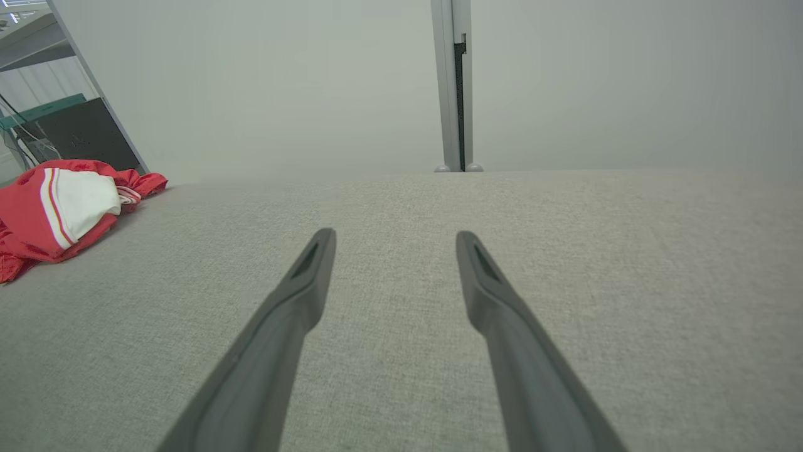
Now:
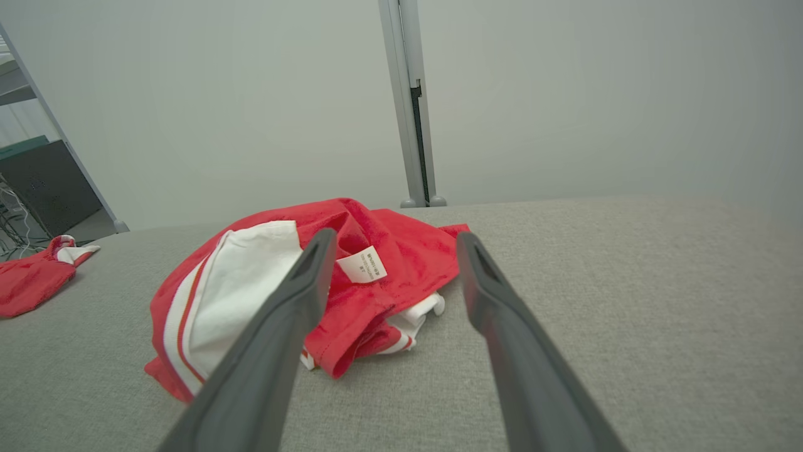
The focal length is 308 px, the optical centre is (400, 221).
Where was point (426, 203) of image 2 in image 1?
[462, 170]
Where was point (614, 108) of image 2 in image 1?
[681, 72]
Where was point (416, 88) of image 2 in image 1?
[461, 44]
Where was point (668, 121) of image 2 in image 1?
[740, 90]
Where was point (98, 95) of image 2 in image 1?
[133, 48]
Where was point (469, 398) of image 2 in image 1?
hidden
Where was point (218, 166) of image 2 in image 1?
[250, 125]
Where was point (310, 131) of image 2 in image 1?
[345, 89]
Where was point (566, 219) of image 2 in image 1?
[628, 189]
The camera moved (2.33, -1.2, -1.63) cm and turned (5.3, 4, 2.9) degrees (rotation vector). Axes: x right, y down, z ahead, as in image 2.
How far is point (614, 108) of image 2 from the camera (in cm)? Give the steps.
Same point in image 1: (681, 72)
Lens distortion: too large to triangulate
Depth by eye ≈ 56.6 cm
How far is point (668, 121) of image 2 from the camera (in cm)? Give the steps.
Same point in image 1: (740, 90)
Lens distortion: too large to triangulate
Depth by eye ≈ 55.6 cm
